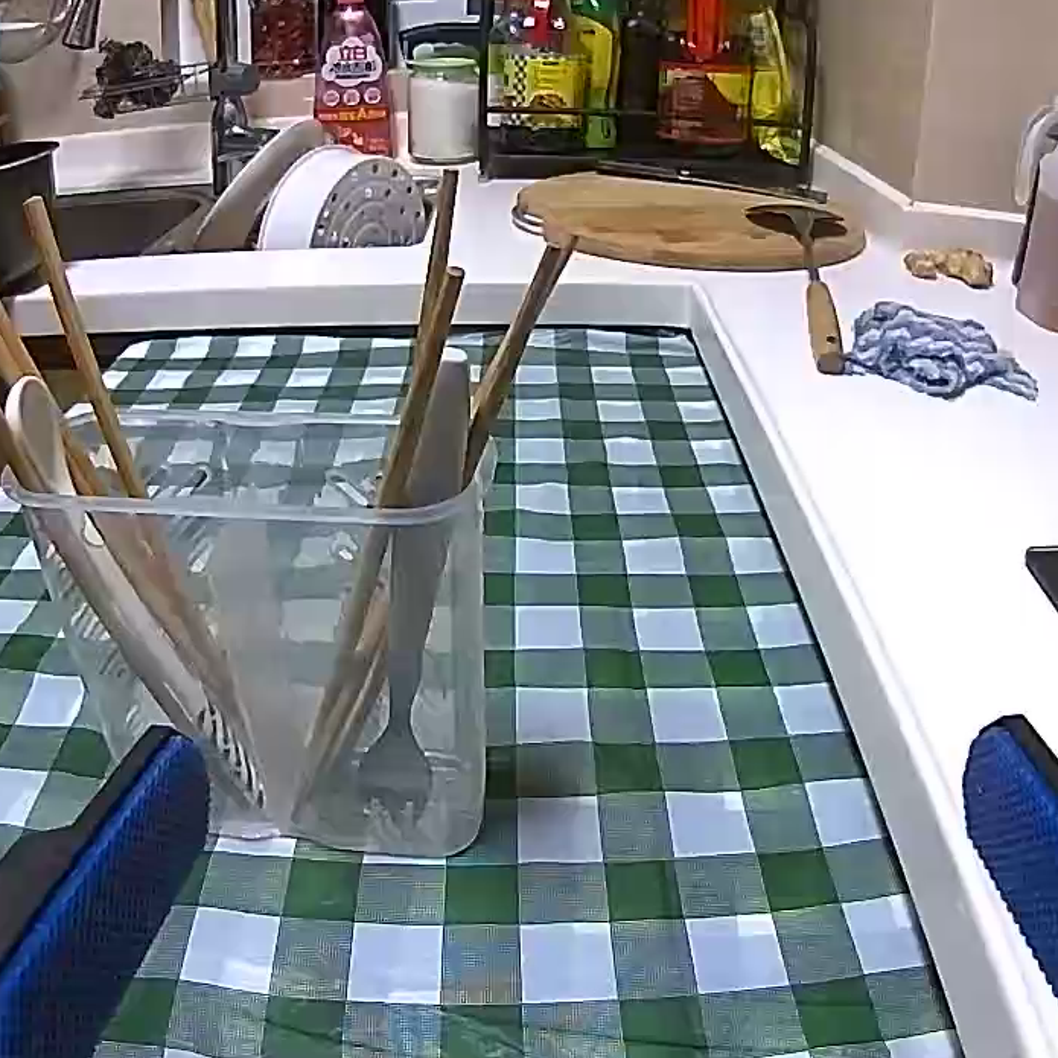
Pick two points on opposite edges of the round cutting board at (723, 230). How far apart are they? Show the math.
Actual size ≈ 34.0 cm
Opposite edges: (515, 205), (862, 248)
Apparent size = sqrt((862 - 515)^2 + (248 - 205)^2) = 350 px
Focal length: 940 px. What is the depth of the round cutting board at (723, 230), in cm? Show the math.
Depth = focal length * actual size / apparent size = 940 * 34.0 / 350 = 91.3 cm
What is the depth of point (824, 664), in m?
0.42
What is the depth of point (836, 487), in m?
0.46
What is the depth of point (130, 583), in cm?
26.0
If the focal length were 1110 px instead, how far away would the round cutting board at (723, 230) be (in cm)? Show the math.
Depth = focal length * actual size / apparent size = 1110 * 34.0 / 350 = 107.8 cm
